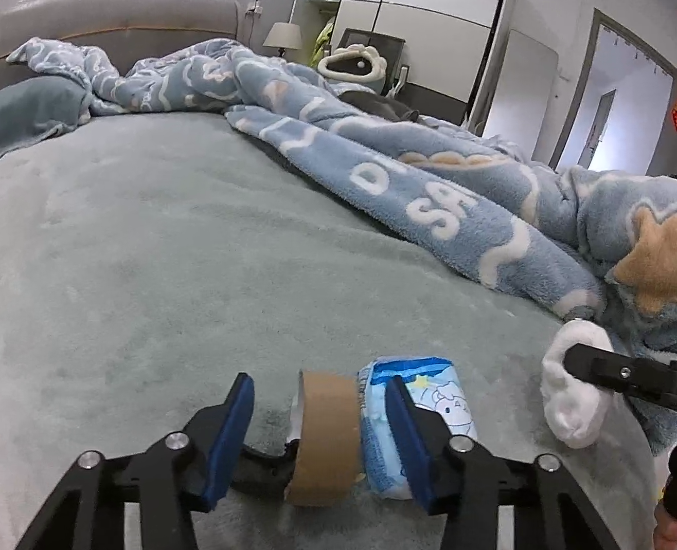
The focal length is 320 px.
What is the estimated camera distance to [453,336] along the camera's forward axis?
0.689 feet

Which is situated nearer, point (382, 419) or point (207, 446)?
point (207, 446)

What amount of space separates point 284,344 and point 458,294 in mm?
160

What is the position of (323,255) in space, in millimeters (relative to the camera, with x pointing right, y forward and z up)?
(-12, 252, 16)

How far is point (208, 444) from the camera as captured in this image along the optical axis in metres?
0.069

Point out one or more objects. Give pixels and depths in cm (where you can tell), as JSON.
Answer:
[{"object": "headboard", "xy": [115, 17]}, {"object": "grey-green bed cover", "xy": [141, 269], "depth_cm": 19.0}, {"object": "blue printed packet", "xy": [447, 395], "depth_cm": 14.6}, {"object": "open door", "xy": [619, 89]}, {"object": "brown tape roll", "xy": [326, 449], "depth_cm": 9.2}, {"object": "rumpled blue fleece blanket", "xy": [424, 192], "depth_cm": 29.9}]

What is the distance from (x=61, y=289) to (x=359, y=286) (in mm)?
216

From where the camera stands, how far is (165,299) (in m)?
0.174

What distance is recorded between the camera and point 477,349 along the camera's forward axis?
0.671 ft

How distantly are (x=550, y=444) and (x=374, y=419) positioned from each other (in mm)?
127

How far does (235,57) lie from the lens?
0.551 metres

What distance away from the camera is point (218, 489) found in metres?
0.060

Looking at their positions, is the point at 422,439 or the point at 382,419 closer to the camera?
the point at 422,439

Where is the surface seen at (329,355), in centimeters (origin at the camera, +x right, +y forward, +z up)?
(-0.5, 17.1, -4.4)

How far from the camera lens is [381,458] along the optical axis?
11.6cm

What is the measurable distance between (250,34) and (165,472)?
225.0 cm

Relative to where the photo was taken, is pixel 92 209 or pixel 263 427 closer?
pixel 263 427

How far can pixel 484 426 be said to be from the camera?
0.151 metres
